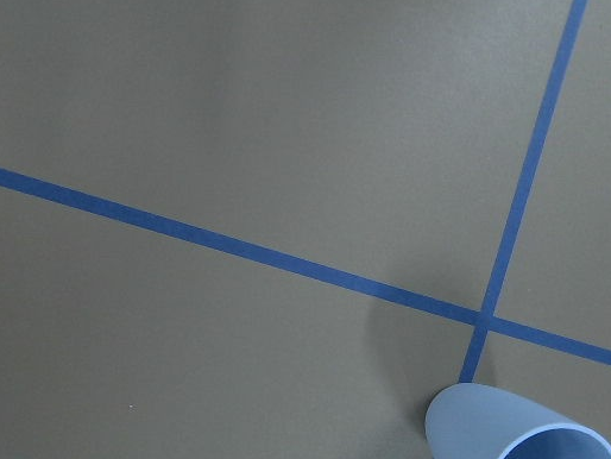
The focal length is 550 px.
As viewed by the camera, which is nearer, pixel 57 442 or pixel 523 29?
pixel 57 442

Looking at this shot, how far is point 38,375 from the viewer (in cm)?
33.1

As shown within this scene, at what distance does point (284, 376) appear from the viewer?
35.4cm

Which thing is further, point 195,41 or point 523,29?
point 523,29

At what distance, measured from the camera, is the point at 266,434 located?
1.158 ft

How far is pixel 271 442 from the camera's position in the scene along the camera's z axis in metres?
0.35

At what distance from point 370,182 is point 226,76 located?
111mm

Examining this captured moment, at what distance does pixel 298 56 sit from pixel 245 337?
0.18 meters

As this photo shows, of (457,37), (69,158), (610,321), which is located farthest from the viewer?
(610,321)

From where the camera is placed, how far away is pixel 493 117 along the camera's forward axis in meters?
0.37

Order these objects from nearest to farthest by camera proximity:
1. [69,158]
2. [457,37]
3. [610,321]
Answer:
[69,158] < [457,37] < [610,321]

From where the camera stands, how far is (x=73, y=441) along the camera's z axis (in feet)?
1.10

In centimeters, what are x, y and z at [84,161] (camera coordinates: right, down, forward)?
(-13.2, -4.1, 33.2)

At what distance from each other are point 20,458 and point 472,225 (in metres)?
0.32

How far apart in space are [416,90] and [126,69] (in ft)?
0.59

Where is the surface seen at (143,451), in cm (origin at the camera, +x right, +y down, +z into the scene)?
(-10.2, 14.0, 34.1)

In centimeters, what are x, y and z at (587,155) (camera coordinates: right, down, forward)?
(19.3, -5.1, 38.2)

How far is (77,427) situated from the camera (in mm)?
335

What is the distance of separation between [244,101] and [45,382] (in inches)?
8.28

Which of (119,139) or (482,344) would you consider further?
(482,344)

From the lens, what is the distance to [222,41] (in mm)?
342

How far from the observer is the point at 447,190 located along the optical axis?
0.37m

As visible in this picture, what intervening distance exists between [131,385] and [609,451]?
26.9cm
